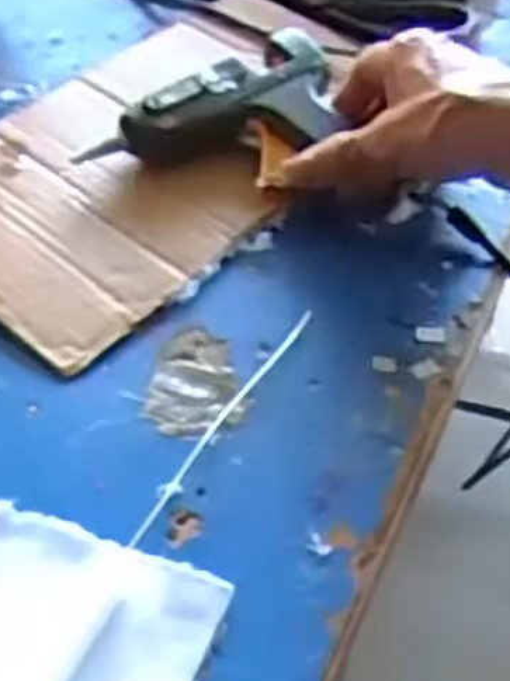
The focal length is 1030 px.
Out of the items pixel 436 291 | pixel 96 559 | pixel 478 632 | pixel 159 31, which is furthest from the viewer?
pixel 478 632

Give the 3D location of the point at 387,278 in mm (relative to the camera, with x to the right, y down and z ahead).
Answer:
(59, -27, 482)

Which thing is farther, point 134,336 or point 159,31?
point 159,31

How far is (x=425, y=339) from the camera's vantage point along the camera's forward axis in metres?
0.460

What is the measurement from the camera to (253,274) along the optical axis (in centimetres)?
47.4

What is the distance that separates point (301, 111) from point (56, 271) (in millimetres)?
148

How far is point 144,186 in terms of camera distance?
505 mm

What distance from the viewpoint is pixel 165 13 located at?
0.630m

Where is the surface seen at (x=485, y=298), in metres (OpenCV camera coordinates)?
(0.102, -0.018, 0.479)

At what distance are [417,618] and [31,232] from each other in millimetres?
692

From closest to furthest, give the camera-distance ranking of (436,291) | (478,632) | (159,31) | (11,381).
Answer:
(11,381) → (436,291) → (159,31) → (478,632)

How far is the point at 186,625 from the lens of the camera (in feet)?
1.129

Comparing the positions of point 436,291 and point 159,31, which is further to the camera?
point 159,31

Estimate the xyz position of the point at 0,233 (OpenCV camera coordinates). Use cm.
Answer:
(-11.6, -4.8, 47.3)

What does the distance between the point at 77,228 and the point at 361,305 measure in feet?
0.439

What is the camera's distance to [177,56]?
589mm

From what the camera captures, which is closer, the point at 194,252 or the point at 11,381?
the point at 11,381

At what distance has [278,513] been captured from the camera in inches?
15.26

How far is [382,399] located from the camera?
0.430 metres

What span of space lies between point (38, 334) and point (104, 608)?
137mm

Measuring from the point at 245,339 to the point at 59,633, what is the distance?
6.35 inches

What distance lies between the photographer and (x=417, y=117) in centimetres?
45.0

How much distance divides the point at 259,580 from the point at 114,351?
0.406 feet
